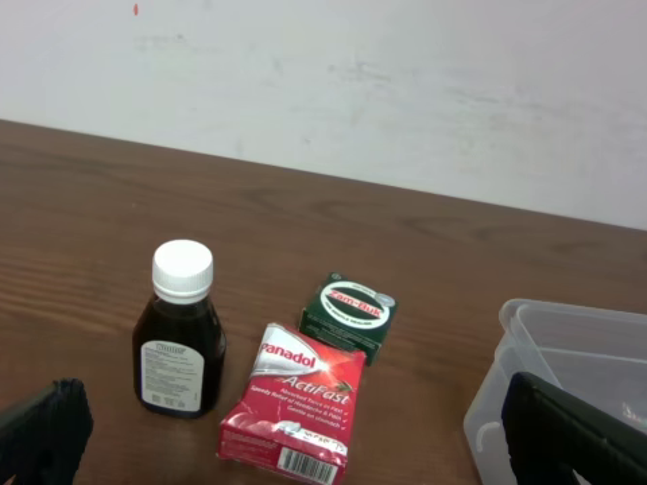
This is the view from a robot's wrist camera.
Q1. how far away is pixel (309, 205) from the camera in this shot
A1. That's 53.4 cm.

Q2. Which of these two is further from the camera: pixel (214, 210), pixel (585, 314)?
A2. My answer is pixel (214, 210).

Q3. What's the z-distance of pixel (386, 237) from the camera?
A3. Depth: 50.6 cm.

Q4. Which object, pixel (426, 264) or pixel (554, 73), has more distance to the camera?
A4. Pixel (554, 73) is the more distant one.

